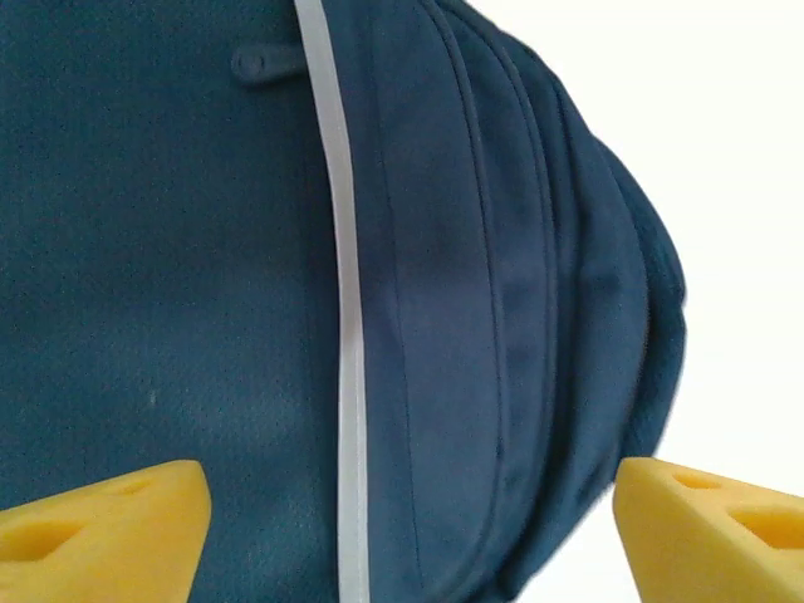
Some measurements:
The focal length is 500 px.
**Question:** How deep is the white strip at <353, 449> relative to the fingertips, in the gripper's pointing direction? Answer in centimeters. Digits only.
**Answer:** 4.5

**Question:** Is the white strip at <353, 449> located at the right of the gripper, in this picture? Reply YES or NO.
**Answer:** NO

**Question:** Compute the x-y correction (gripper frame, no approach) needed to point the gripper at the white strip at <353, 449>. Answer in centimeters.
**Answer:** 1.7 to the left / 3.2 down

